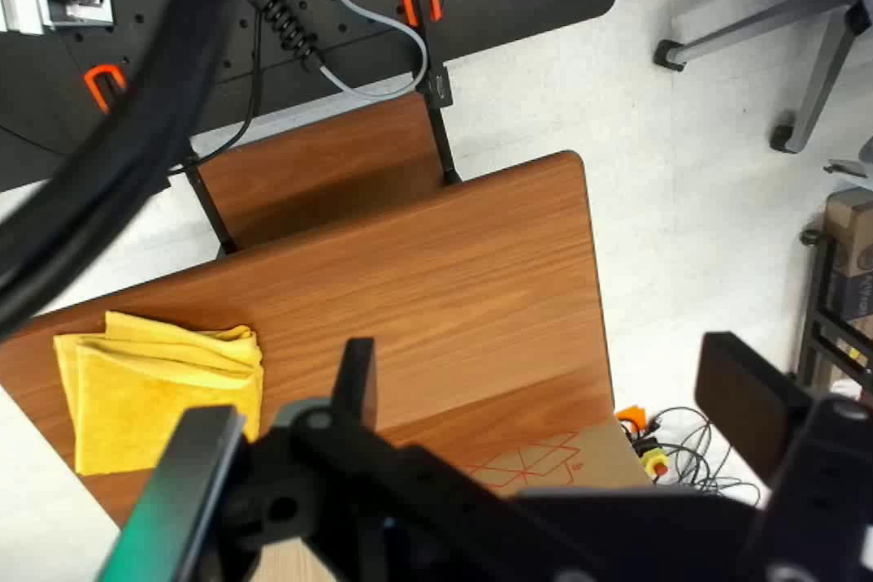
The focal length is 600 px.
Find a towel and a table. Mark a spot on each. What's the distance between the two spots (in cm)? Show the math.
Towel: pixel (176, 387), depth ≈ 55.9 cm
Table: pixel (477, 282), depth ≈ 59.0 cm
Offset in the image plane ≈ 30.1 cm
Depth offset = 59.0 − 55.9 = 3.1 cm
Straight-line distance = √(offset in the image plane² + depth offset²) = √(30.1² + 3.1²) = 30.3 cm
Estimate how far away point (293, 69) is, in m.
0.516
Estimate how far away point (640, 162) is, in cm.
140.1
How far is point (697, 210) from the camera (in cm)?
149.3
